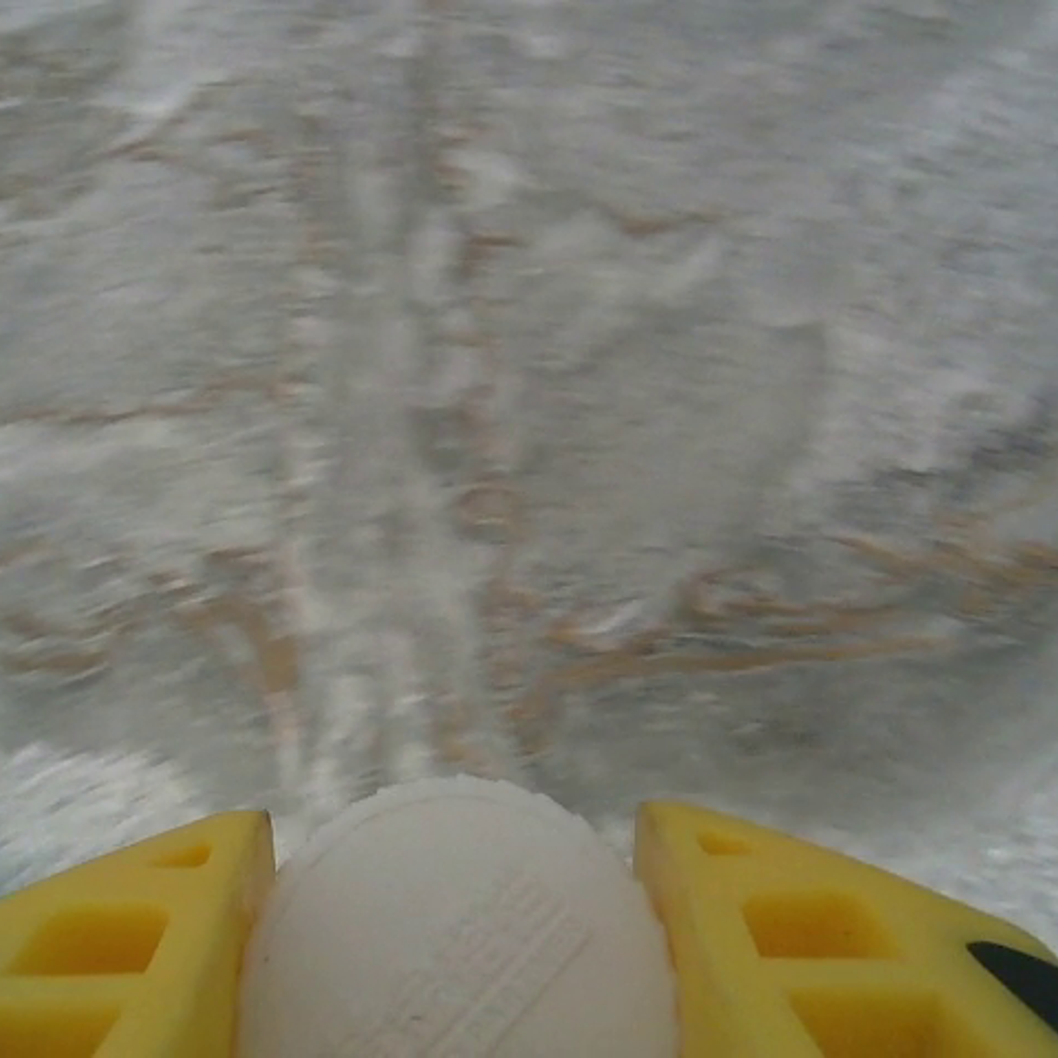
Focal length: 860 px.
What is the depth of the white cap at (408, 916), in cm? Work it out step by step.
Physical size: about 3.8 cm
Opposite edges: (261, 916), (653, 916)
Apparent size = 653 - 261 = 392 px
Distance = focal length * physical size / apparent size = 860 * 3.8 / 392 = 8.3 cm
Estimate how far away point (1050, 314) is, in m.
0.123
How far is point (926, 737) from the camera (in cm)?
12.5
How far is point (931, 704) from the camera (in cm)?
12.5
